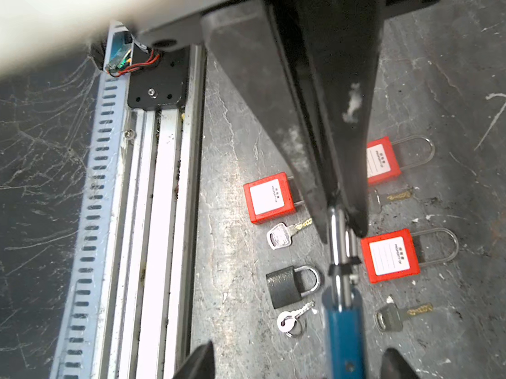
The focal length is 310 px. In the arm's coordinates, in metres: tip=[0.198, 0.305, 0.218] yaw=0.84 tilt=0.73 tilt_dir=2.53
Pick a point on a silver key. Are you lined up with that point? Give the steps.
Silver key: pixel (286, 319)
Where the gripper would land if lowered straight down: (317, 300)
Offset right in the picture ≈ -0.030 m
Offset up in the picture ≈ -0.016 m
Picture right, in the arm's axes = (cos(yaw), sin(yaw)) = (cos(0.84), sin(0.84)) = (0.667, 0.745)
Picture up, in the arm's axes = (-sin(yaw), cos(yaw)) = (-0.745, 0.667)
Move = offset right × picture right + offset up × picture up = -0.030 × (0.667, 0.745) + (-0.016) × (-0.745, 0.667) = (-0.008, -0.033) m
New position = tip + move = (0.198, 0.305) + (-0.008, -0.033) = (0.190, 0.272) m
Distance to move = √((-0.008)² + (-0.033)²) = 0.034 m
Lined up (within 0.02 m)? 0.034 ≥ 0.02, so no
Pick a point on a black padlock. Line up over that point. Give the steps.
Black padlock: pixel (284, 291)
Where the gripper would land if lowered straight down: (317, 300)
Offset right in the picture ≈ -0.031 m
Offset up in the picture ≈ 0.009 m
Picture right, in the arm's axes = (cos(yaw), sin(yaw)) = (cos(0.84), sin(0.84)) = (0.667, 0.745)
Picture up, in the arm's axes = (-sin(yaw), cos(yaw)) = (-0.745, 0.667)
Move = offset right × picture right + offset up × picture up = -0.031 × (0.667, 0.745) + 0.009 × (-0.745, 0.667) = (-0.027, -0.017) m
New position = tip + move = (0.198, 0.305) + (-0.027, -0.017) = (0.171, 0.288) m
Distance to move = √((-0.027)² + (-0.017)²) = 0.032 m
Lined up before the move (within 0.02 m)? 0.032 ≥ 0.02, so no
